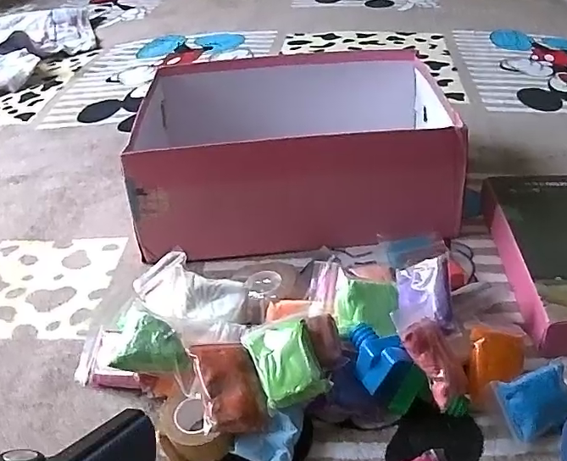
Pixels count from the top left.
Query: From where this photo was taken, how far away is point (x=481, y=276)?
A) 49.4 centimeters
B) 24.4 centimeters
Result: A) 49.4 centimeters
Query: Which is the more faraway one, point (x=419, y=425) or point (x=258, y=207)?
A) point (x=258, y=207)
B) point (x=419, y=425)
Result: A) point (x=258, y=207)
Query: What's the camera depth reading for point (x=236, y=113)?
A) 68.0 centimeters
B) 24.8 centimeters
C) 41.1 centimeters
D) 112.6 centimeters
Result: A) 68.0 centimeters
